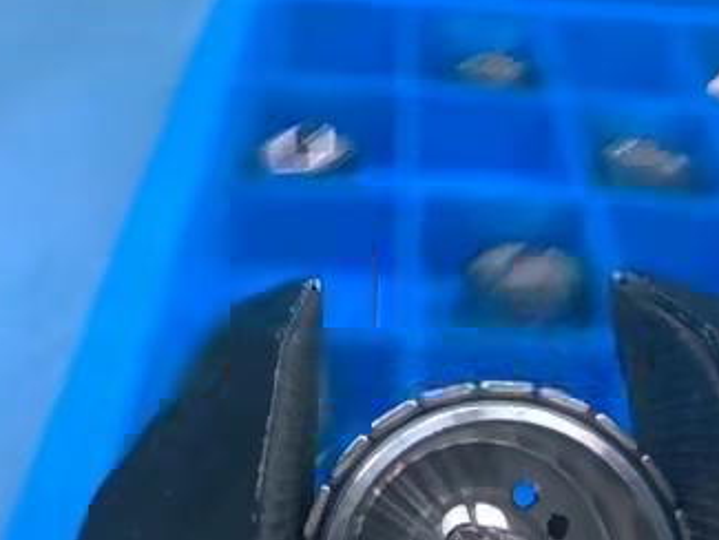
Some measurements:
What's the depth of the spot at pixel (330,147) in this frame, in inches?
10.8

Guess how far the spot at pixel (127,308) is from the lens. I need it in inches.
7.2

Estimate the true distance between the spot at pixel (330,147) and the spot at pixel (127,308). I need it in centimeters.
11.1

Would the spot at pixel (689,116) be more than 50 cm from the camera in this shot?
No

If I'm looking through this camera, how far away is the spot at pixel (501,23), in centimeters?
32.5

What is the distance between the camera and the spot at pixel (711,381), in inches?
3.1

